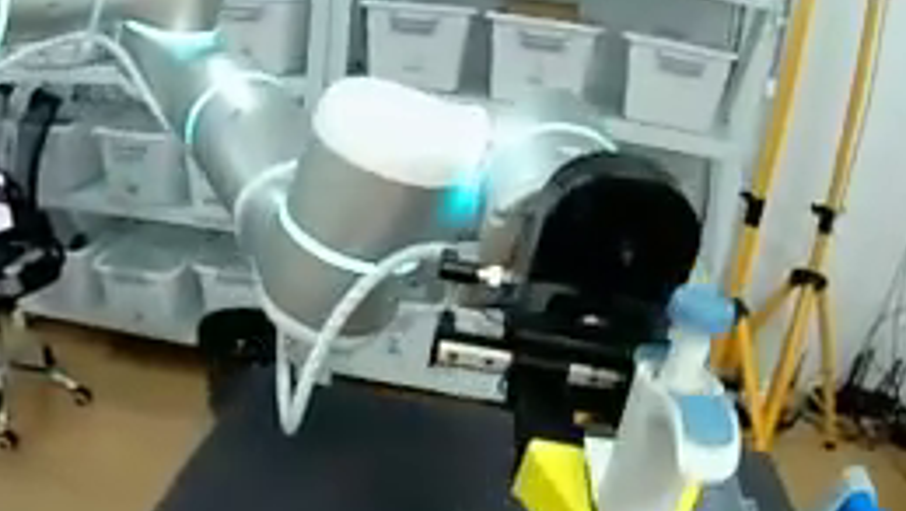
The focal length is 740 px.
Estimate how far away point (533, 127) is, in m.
0.44
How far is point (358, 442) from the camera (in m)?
0.84
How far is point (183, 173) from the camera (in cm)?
208.4
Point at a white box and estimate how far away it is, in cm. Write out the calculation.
Pixel: (418, 40)
Edge pixels: (368, 40), (462, 49)
Apparent size = √((462 − 368)² + (49 − 40)²) = 94 px
True size ≈ 24.7 cm
Depth = focal length × true size ÷ apparent size = 740 × 24.7 ÷ 94 = 194.4 cm
